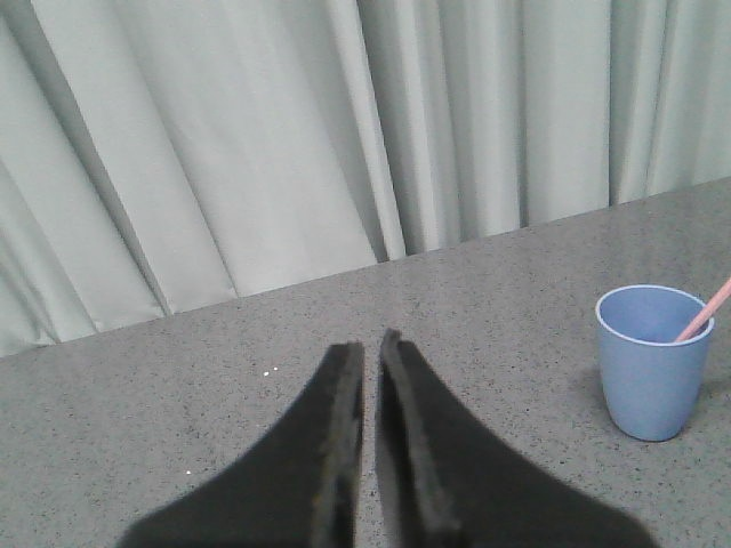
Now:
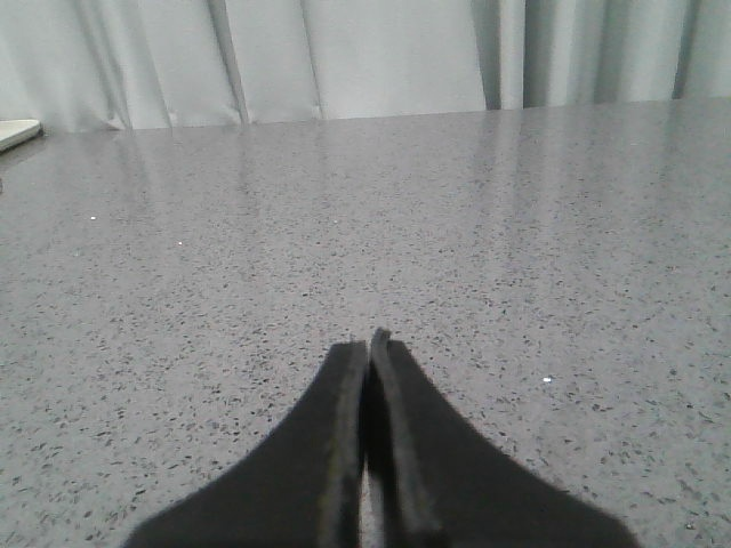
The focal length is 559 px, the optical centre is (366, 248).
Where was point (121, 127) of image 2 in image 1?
[49, 343]
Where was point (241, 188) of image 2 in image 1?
[190, 427]
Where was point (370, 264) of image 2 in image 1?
hidden
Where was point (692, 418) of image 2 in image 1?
out of view
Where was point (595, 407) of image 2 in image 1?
out of view
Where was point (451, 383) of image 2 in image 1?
out of view
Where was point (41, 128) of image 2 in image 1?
out of view
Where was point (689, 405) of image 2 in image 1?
out of view
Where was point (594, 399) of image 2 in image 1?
out of view
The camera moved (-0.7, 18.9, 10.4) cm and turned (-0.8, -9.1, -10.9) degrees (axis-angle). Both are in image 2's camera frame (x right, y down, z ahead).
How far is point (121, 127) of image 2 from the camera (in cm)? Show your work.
In image 1: (49, 343)
Lens distortion: small
Corrected for the turn = (49, 343) rotated by (0.8, 9.1, 10.9) degrees = (147, 279)
Disparity in y = 279 - 127 = 152 px
Pixels from centre = 279 - 248 = 31 px
Depth = (focal length * move down - pixels from centre * move ahead) / disparity = (559 * 18.9 - 31 * 10.4) / 152 = (10565.1 - 322.4) / 152 = 10242.7 / 152 = 67.4 cm
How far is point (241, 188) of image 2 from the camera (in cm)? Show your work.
In image 1: (190, 427)
Lens distortion: small
Corrected for the turn = (190, 427) rotated by (0.8, 9.1, 10.9) degrees = (256, 385)
Disparity in y = 385 - 188 = 197 px
Pixels from centre = 385 - 248 = 137 px
Depth = (focal length * move down - pixels from centre * move ahead) / disparity = (559 * 18.9 - 137 * 10.4) / 197 = (10565.1 - 1424.8) / 197 = 9140.3 / 197 = 46.4 cm
